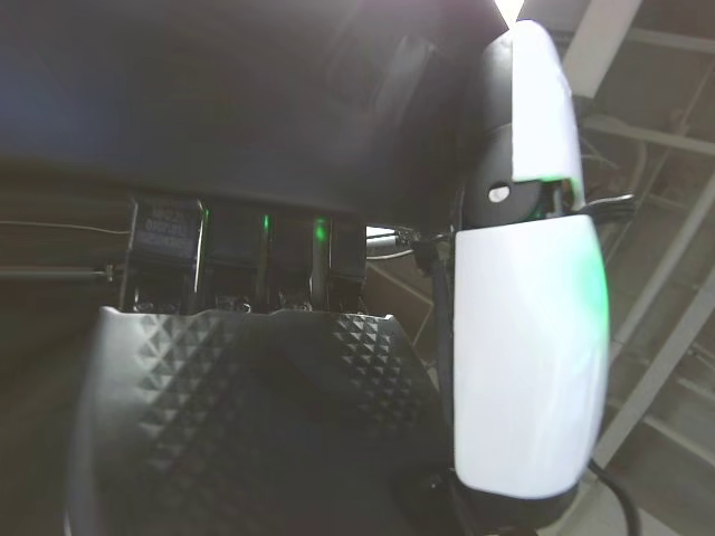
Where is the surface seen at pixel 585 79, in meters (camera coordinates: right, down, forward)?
(1.002, -0.994, 1.680)

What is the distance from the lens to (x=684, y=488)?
6.619 feet

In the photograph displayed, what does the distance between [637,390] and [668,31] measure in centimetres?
190.6

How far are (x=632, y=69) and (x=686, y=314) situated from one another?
134.4cm

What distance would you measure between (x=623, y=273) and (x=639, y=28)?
4.298 feet

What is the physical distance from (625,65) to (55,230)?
2624mm

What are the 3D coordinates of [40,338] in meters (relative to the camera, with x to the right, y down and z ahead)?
(-0.392, 0.053, 0.431)

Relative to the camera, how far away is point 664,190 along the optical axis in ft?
6.47

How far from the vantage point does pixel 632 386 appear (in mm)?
2041

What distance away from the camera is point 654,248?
6.580 feet

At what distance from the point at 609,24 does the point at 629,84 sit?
20.00 inches

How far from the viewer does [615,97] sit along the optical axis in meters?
2.03

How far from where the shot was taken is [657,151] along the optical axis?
6.487ft

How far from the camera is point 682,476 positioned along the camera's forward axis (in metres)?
2.02

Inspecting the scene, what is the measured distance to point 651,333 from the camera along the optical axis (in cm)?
197.2

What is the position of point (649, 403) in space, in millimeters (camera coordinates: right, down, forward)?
(1537, 598, 1994)

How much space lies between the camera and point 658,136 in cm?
194.4

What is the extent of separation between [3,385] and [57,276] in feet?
0.46
